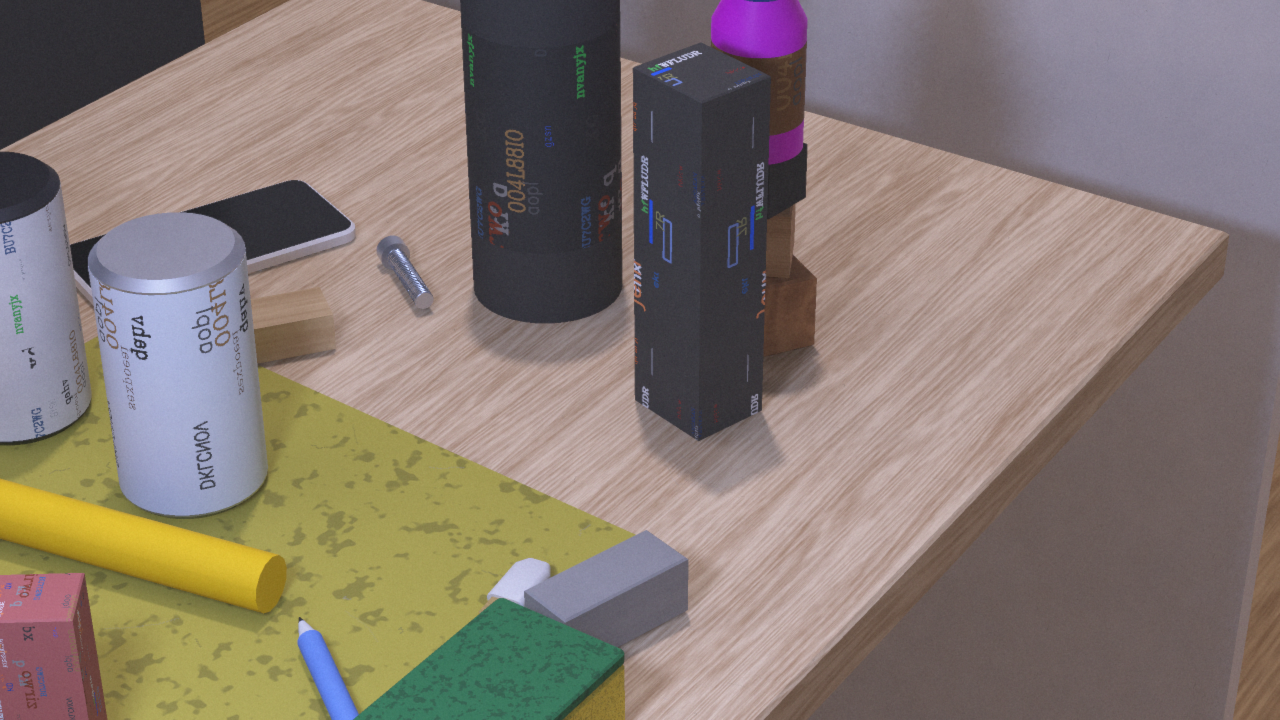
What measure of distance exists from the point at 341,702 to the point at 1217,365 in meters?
0.682

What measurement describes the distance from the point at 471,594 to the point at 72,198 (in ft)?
1.392

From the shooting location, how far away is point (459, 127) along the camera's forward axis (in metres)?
1.402

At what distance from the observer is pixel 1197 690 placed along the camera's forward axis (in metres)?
1.567

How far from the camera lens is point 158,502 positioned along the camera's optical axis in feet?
3.516

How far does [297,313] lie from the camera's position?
1189 millimetres

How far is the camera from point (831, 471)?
1.110 meters

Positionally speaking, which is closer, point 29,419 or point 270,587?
point 270,587

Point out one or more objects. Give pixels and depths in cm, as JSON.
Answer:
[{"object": "box", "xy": [700, 237], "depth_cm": 107.2}, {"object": "bolt", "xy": [404, 269], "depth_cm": 124.2}]

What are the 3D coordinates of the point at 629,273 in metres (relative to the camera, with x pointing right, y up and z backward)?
(-0.005, 0.044, -1.261)

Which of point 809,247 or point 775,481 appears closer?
point 775,481

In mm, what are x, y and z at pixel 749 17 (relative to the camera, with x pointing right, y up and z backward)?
(49, 154, -1104)

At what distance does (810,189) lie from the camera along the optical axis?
133.7 cm

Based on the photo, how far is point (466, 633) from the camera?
95.4cm

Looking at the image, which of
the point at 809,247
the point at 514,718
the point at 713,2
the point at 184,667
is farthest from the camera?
the point at 713,2

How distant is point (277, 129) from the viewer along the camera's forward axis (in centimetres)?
140.1

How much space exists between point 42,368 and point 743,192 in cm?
32.7

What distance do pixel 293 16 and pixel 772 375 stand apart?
0.503m
